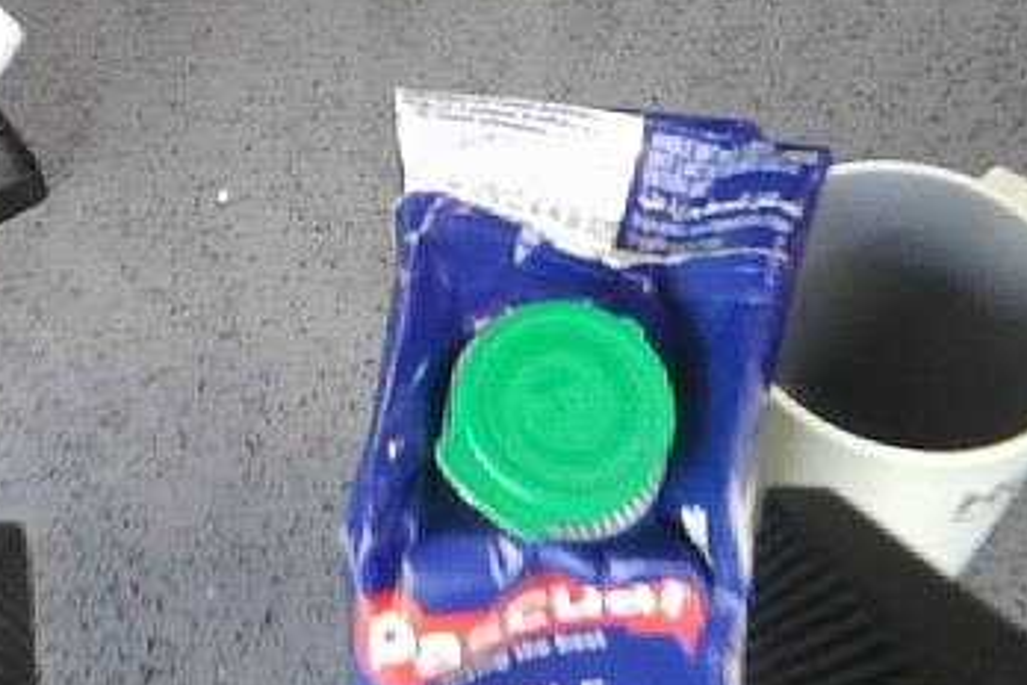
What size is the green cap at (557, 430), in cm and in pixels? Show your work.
Physical span ≈ 3.5 cm
Endpoints: (532, 540), (587, 301)
Apparent span = √((587 - 532)² + (540 - 301)²) = 245 px
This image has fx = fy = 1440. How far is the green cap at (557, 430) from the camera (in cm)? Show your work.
Depth = focal length × physical span / apparent span = 1440 × 3.5 / 245 = 20.6 cm
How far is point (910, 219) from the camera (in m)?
0.354
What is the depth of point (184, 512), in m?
0.409
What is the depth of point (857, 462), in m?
0.309
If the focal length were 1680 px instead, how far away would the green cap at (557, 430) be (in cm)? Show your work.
Depth = focal length × physical span / apparent span = 1680 × 3.5 / 245 = 24.0 cm
